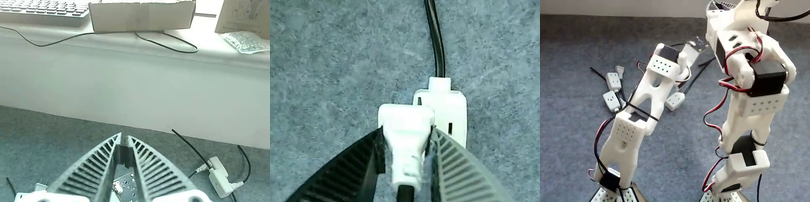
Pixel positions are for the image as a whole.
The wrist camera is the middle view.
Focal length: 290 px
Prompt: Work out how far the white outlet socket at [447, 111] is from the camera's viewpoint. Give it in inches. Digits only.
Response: 5.9

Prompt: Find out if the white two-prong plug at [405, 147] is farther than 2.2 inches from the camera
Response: yep

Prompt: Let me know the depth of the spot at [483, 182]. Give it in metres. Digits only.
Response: 0.094

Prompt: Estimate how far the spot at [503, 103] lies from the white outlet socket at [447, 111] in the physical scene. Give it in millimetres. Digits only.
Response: 38

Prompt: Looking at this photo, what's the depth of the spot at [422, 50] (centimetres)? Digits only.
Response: 16.1

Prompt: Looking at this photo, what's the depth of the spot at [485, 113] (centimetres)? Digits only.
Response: 16.8

